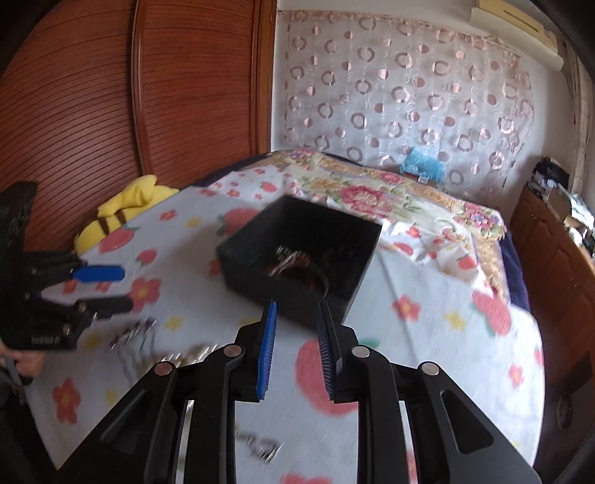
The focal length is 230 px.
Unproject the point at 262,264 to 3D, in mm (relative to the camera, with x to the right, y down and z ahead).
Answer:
(-39, 16, 262)

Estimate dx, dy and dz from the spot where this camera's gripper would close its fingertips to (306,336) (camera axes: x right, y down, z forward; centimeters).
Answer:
(0.8, 4.0, 6.9)

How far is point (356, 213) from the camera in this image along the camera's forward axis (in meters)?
0.90

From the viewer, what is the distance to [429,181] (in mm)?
1535

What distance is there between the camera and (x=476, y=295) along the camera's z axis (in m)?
0.23

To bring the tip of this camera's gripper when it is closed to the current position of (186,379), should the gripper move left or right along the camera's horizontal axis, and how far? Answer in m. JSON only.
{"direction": "left", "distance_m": 0.040}

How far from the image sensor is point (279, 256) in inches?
10.51

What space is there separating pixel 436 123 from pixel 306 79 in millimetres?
1208

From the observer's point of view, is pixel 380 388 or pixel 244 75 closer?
pixel 380 388

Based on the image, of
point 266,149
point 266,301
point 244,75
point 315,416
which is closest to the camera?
point 315,416

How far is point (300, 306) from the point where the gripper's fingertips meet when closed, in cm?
5.5

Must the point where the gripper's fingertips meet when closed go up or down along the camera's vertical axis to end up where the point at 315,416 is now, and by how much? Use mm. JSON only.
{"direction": "down", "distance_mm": 89}

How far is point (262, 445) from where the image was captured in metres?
0.12

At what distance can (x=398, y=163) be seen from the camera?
1.76m

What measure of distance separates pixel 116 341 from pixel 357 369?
0.23 m

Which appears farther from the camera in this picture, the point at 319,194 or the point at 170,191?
the point at 319,194

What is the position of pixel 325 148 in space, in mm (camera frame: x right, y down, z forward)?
(274, -967, 2006)

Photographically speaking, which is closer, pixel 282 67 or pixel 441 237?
pixel 441 237

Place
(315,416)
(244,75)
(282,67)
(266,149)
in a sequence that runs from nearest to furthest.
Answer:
(315,416)
(244,75)
(282,67)
(266,149)

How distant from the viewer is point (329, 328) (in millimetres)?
93

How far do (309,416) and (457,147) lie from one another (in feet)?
6.74

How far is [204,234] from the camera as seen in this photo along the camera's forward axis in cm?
30.9

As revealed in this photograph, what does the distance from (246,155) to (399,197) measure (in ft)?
2.92

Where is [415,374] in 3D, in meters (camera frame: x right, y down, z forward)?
(0.041, 0.043, 0.063)

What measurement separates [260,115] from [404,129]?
3.943 ft

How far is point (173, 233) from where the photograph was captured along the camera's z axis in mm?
308

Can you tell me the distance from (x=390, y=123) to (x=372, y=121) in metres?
0.15
